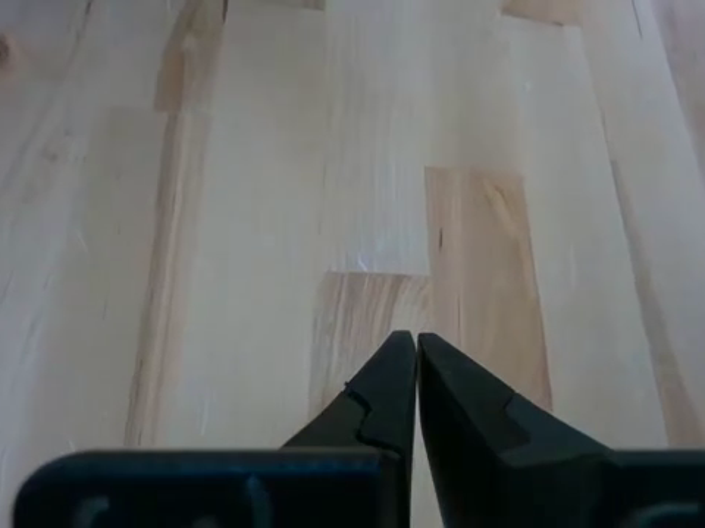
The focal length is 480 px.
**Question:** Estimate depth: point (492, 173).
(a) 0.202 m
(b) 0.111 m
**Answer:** a

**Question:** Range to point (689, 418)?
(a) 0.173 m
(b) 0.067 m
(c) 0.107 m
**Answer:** a

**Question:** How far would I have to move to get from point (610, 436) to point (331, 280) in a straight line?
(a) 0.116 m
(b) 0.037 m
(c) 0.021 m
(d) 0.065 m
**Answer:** a

